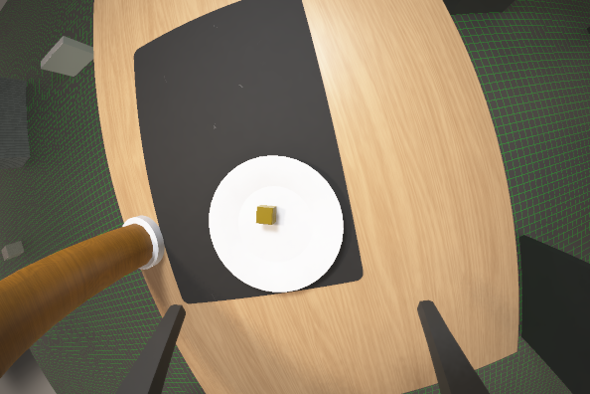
The cube and the spot at x=244, y=11, which one is more close to the robot fingers?

cube

How far ahead along the tool axis is the plate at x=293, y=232 from the TCP (m)? Number only.

0.236

Which way must you shift to be aligned with the spot at x=48, y=310: left or right?

left

How far ahead of the fingertips, in the direction they point, is the spot at x=347, y=249 (m)? Number only.

0.223

